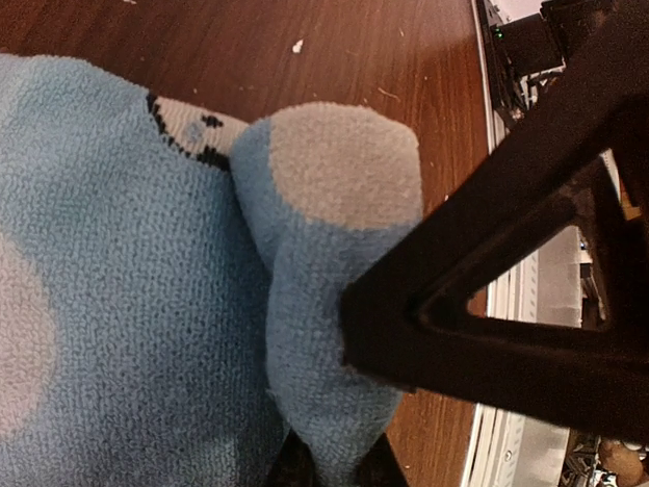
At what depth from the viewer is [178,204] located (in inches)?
2.89

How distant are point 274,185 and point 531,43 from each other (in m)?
0.357

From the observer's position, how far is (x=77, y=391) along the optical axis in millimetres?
56

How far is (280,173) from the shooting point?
0.227 ft

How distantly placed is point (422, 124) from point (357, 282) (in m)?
0.145

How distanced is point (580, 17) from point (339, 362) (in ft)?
1.172

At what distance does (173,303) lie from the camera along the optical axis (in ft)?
0.236

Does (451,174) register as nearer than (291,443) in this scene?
No

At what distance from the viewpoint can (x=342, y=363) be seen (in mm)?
70

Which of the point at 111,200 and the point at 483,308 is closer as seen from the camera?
the point at 111,200

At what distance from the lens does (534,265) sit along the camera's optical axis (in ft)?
0.988

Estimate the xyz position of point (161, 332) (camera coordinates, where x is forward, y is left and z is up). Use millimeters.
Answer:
(70, 36, -19)

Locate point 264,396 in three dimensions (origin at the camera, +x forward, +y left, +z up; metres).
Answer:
(0.085, 0.016, -0.040)

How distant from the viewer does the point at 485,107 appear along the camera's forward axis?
10.29 inches

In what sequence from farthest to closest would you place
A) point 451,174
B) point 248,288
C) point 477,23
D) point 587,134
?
1. point 477,23
2. point 451,174
3. point 248,288
4. point 587,134

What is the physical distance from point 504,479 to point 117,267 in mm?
350

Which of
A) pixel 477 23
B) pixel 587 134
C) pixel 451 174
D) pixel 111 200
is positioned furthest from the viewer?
pixel 477 23

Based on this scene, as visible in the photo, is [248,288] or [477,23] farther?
[477,23]

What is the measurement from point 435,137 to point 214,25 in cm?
13.5

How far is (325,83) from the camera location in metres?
0.133

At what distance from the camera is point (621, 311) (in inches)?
2.88

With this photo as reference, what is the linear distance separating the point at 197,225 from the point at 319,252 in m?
0.030

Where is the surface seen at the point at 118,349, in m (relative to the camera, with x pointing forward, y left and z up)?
(0.063, 0.044, -0.022)
